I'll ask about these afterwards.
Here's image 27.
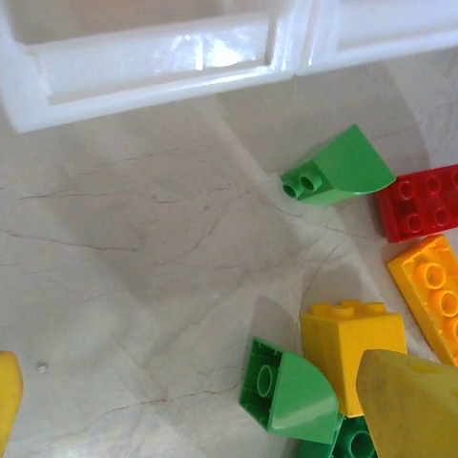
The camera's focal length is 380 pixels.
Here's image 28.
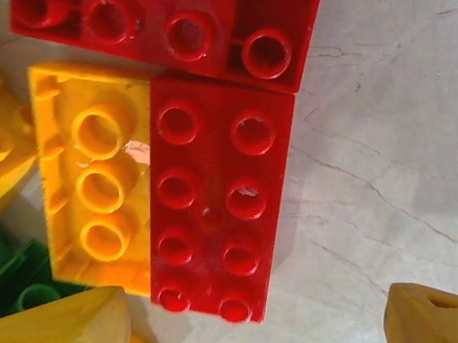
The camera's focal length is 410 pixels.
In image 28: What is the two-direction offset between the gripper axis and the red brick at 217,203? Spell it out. Left one centimetre, up two centimetres.
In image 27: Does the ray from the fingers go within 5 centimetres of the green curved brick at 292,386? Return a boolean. False
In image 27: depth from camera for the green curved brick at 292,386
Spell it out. Fifteen centimetres.
